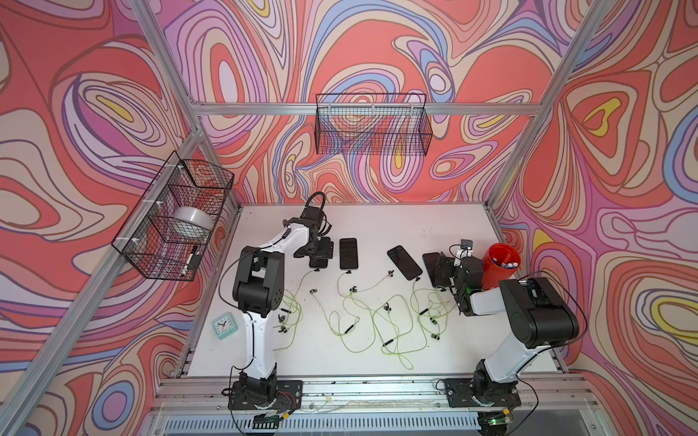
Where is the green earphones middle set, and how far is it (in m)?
(393, 325), 0.878 m
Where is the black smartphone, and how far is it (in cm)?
(409, 269), 101.6 cm
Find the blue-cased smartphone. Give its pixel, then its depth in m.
(430, 259), 1.037 m
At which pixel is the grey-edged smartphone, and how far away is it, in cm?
(348, 246), 107.5 cm
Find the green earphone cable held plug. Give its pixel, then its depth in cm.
(437, 336), 84.8 cm
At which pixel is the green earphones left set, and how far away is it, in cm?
(359, 335), 86.3 cm
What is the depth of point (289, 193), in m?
1.222
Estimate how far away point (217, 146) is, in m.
1.025
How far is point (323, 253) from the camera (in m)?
0.910
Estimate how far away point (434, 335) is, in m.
0.850
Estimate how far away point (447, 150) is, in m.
1.064
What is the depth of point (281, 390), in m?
0.750
